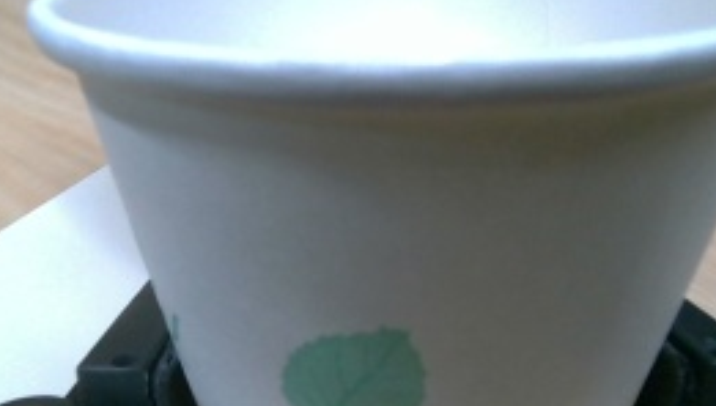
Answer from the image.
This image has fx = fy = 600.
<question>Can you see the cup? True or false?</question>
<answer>true</answer>
